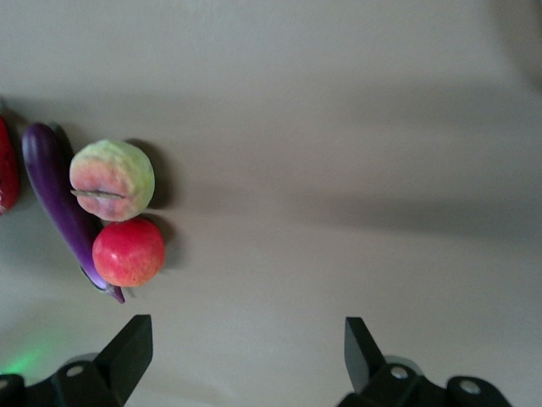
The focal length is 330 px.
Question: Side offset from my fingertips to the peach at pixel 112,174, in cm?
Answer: 13.7 cm left

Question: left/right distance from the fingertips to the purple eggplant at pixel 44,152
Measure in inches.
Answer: 9.3 in left

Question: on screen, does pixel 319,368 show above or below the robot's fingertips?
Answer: Below

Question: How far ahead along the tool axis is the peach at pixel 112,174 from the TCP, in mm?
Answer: Approximately 150 mm

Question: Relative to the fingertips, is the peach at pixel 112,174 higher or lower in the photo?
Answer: Higher

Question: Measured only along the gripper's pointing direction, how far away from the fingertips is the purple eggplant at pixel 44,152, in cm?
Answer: Approximately 20.3 cm

